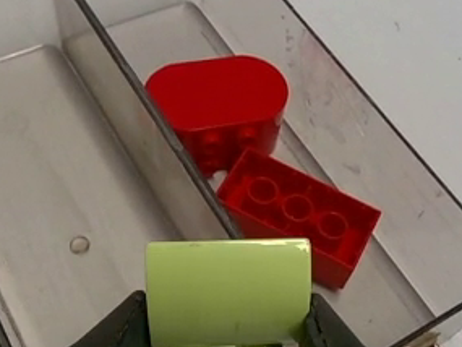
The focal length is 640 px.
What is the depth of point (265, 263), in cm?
12.2
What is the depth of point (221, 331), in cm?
12.5
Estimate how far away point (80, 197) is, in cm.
27.9
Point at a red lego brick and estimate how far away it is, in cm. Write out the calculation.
Location: (274, 200)
Edge pixels: (223, 183), (362, 253)
Size in the image = √((362 - 223)² + (253 - 183)²) = 156 px
Physical size ≈ 6.4 cm
Depth = focal length × physical size / size in the image = 640 × 6.4 / 156 = 26.3 cm
